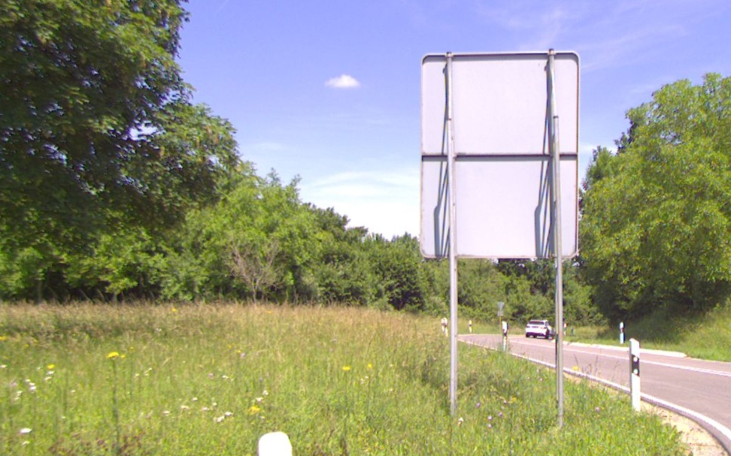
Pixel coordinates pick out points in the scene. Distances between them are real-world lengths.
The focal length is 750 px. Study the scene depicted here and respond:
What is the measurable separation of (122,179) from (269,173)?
104ft

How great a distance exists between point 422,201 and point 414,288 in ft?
169

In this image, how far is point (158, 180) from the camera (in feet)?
49.7

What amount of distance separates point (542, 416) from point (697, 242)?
83.6ft

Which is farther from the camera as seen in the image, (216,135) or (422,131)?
(216,135)

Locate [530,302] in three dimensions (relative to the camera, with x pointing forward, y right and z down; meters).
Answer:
(77.21, 17.46, 7.55)

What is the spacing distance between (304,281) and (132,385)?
1640 inches

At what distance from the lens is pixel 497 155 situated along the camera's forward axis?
9.45 meters

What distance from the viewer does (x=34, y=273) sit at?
45.7m

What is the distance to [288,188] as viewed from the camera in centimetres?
4482

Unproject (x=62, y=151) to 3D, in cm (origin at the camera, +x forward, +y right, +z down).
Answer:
(1390, -527, -126)

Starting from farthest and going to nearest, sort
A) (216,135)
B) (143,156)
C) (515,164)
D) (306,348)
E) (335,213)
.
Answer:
(335,213) > (216,135) > (143,156) > (306,348) > (515,164)

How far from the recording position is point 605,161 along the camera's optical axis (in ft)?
162

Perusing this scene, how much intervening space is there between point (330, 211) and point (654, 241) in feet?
116

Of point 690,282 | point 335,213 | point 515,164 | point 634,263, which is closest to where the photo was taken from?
point 515,164

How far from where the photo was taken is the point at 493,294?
75750 millimetres

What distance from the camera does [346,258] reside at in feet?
175

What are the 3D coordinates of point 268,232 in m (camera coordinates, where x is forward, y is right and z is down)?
(47.10, -5.87, 0.31)

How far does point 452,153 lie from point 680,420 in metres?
4.48

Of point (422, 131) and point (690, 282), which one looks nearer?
point (422, 131)

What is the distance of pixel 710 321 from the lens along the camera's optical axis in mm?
32413

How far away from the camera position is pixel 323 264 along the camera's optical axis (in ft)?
167

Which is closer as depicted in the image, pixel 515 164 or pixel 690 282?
pixel 515 164
